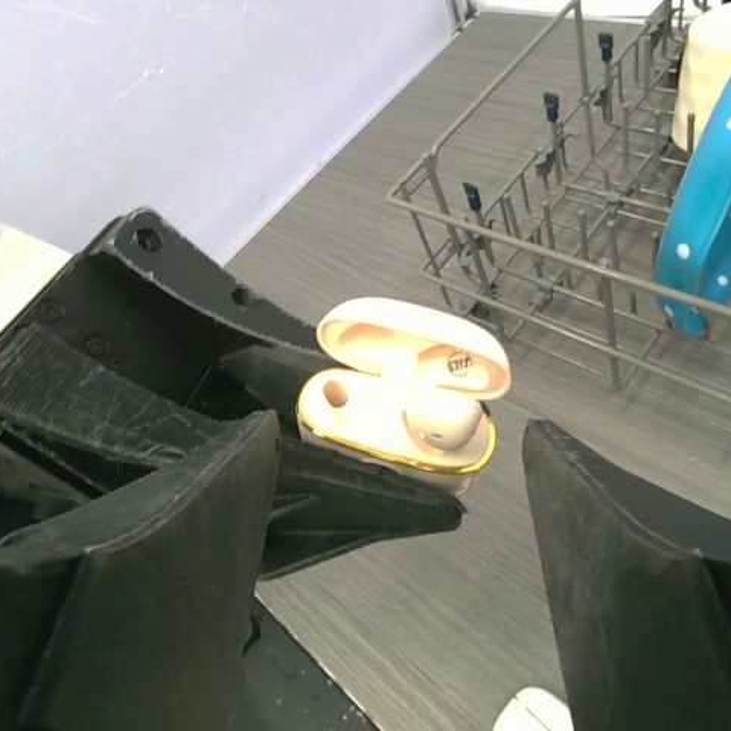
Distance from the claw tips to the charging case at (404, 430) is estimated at 0.003 m.
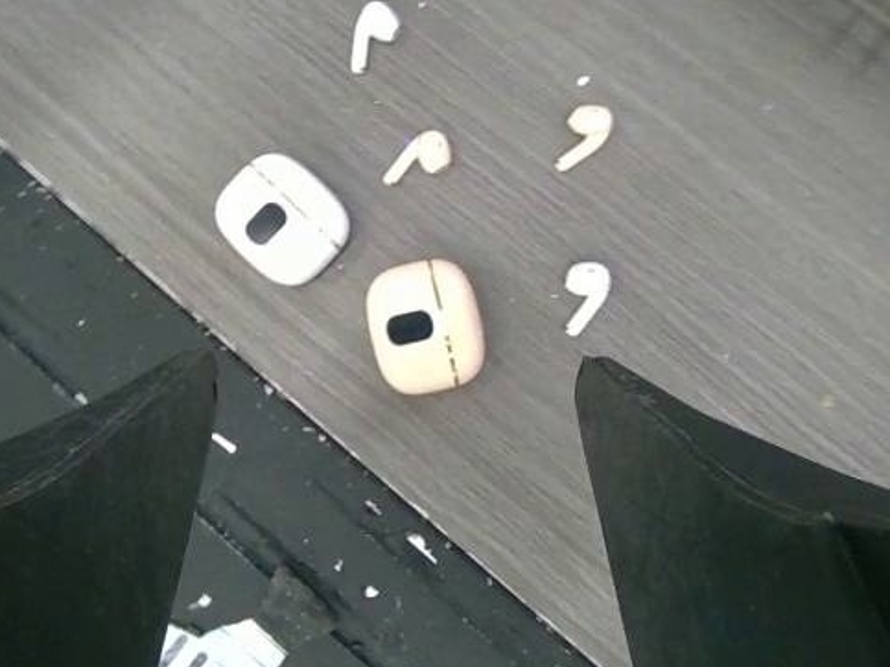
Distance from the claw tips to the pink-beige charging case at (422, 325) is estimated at 0.134 m.
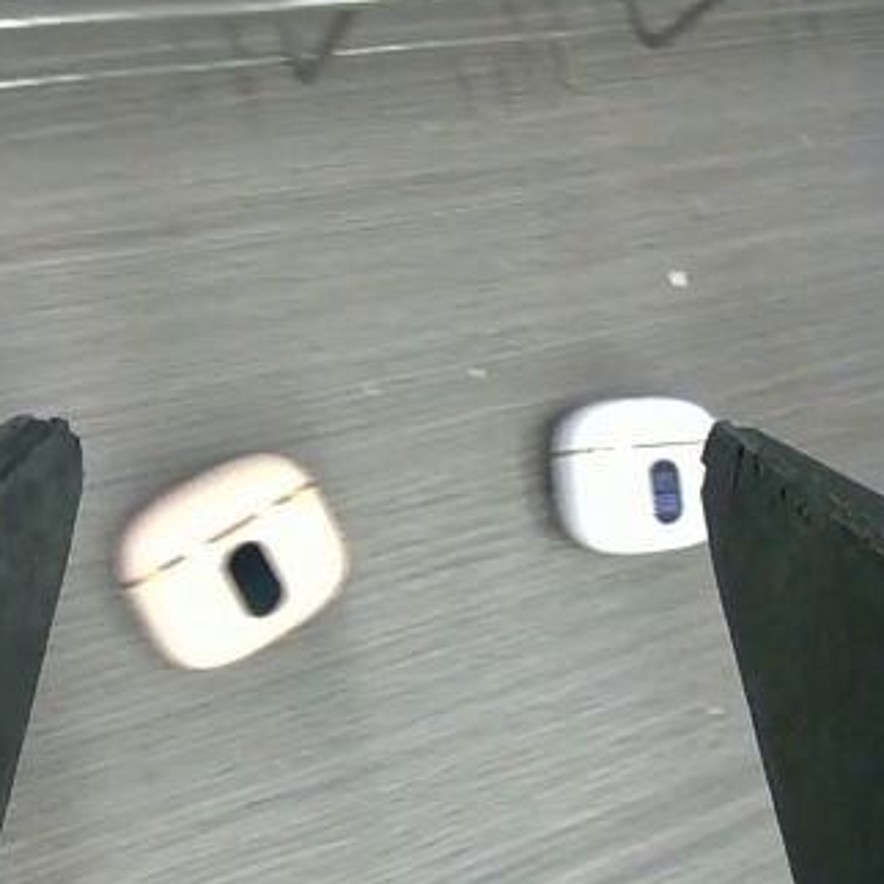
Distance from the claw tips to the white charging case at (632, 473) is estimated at 0.168 m.
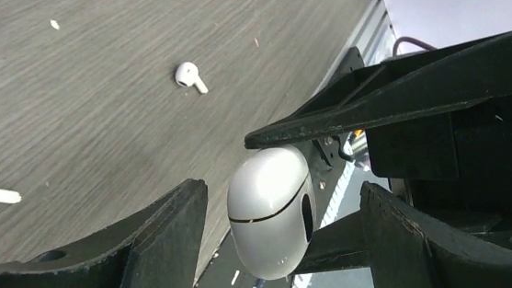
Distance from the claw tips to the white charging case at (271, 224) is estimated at 0.033 m.
